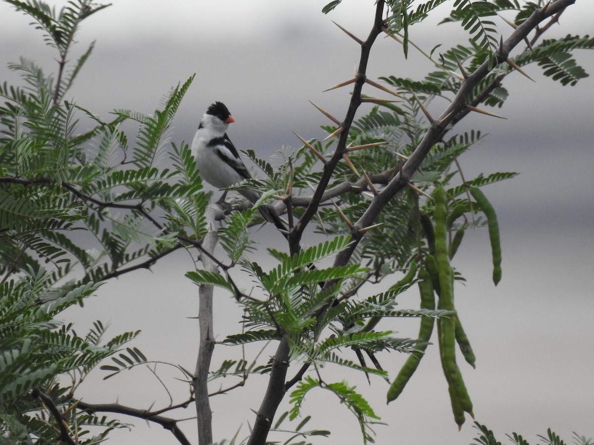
What's the physical length of the green seed pod seen at (422, 337)? Tell me briefly.
=> It comes to about 112 millimeters.
Quick one: is the long seed pod seen at (447, 305) under 30 millimeters wide?
=> yes
Report the longest visible dimension of the long seed pod seen at (447, 305). Tell me briefly.
=> It's 201 millimeters long.
How far back from the lens is the long seed pod seen at (447, 305)? Tell me briefly.
=> I'd say 841 millimeters.
